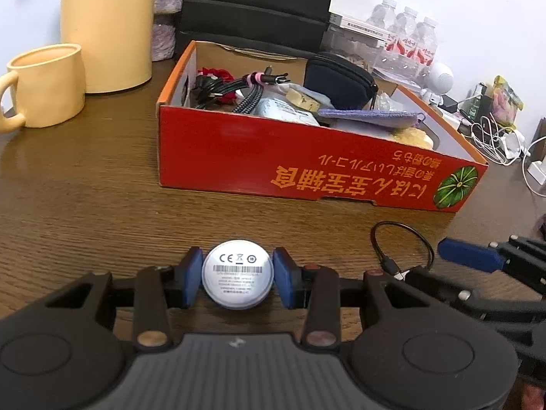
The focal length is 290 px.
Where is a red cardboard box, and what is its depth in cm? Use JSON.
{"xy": [315, 167], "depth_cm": 21.5}
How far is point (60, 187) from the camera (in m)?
0.208
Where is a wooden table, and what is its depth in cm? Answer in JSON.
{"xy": [64, 217], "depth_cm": 18.6}
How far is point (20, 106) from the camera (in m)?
0.250
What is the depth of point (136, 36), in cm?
33.8
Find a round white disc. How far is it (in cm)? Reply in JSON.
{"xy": [237, 278], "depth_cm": 14.0}
